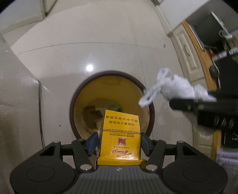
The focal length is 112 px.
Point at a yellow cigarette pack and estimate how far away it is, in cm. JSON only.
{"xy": [120, 134], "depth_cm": 14.0}
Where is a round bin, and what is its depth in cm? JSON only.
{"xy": [112, 104], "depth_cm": 54.9}
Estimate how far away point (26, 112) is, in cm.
29.0
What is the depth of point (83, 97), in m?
0.370
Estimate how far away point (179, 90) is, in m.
0.145
